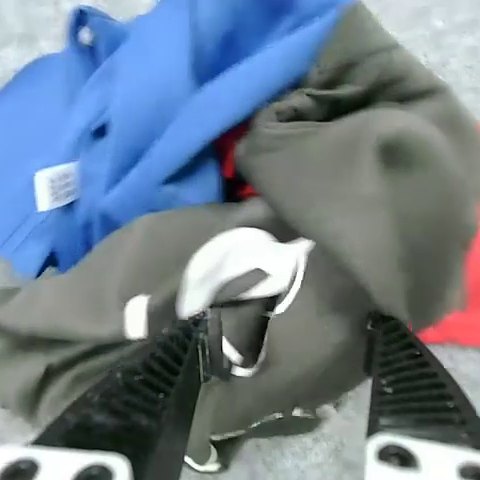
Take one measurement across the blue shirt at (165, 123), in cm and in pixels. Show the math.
Real size ≈ 8.1 cm
Endpoints: (68, 31), (222, 178)
Size in pixels = √((222 − 68)² + (178 − 31)²) = 213 px
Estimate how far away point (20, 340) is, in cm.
17.7
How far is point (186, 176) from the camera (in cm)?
15.7
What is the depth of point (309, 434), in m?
0.230
